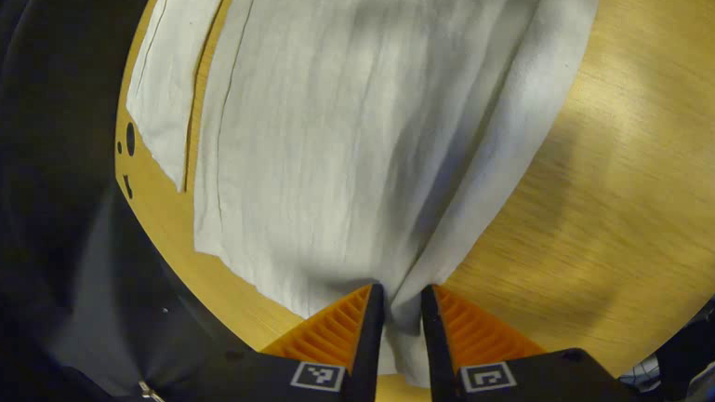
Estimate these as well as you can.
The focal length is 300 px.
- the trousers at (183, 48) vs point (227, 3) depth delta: 4.6 cm
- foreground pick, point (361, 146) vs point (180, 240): point (361, 146)
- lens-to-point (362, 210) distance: 14.9 cm
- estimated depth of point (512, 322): 12.7 cm
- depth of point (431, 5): 10.5 cm
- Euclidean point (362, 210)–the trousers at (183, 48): 26.4 cm
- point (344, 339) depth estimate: 9.7 cm
